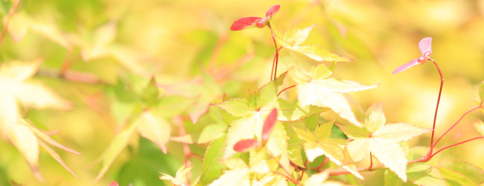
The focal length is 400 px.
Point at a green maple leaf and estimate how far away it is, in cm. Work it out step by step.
Position in the image: (260, 112)
Edge pixels: (230, 125), (326, 108)
Span in the image = √((326 - 230)² + (125 - 108)²) = 97 px
Physical span ≈ 4.4 cm
Distance = focal length · physical span / span in the image = 400 · 4.4 / 97 = 18.1 cm
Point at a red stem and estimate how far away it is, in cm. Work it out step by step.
Position in the image: (437, 106)
Edge pixels: (430, 153), (438, 65)
Span in the image = √((438 - 430)² + (153 - 65)²) = 88 px
Physical span ≈ 3.9 cm
Distance = focal length · physical span / span in the image = 400 · 3.9 / 88 = 17.7 cm
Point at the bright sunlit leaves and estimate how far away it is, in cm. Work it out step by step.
Position in the image: (382, 141)
Edge pixels: (339, 127), (430, 131)
Span in the image = √((430 - 339)² + (131 - 127)²) = 91 px
Physical span ≈ 3.9 cm
Distance = focal length · physical span / span in the image = 400 · 3.9 / 91 = 17.1 cm
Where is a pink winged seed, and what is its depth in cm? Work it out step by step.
Position in the image: (244, 23)
Edge pixels: (230, 27), (262, 17)
Span in the image = √((262 - 230)² + (27 - 17)²) = 34 px
Physical span ≈ 1.4 cm
Distance = focal length · physical span / span in the image = 400 · 1.4 / 34 = 16.5 cm
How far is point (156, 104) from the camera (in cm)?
24.2
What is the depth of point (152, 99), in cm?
24.3
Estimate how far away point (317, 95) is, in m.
0.17
